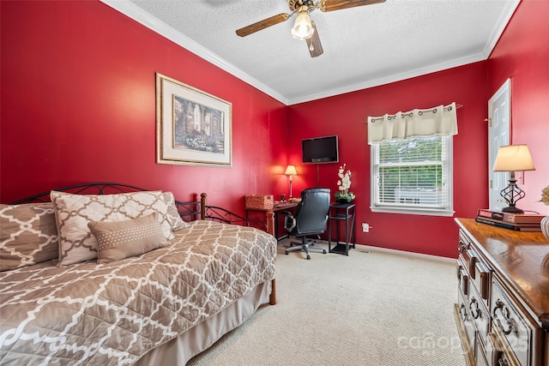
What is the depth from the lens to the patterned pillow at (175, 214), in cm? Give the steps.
Opposite edges: (169, 191), (180, 229)
Actual span across the view ≈ 36.9 cm
Span in the image = sqrt((180 - 169)^2 + (229 - 191)^2) = 40 px
Focal length ≈ 220 px
Depth = focal length * actual span / span in the image = 220 * 36.9 / 40 = 202.9 cm
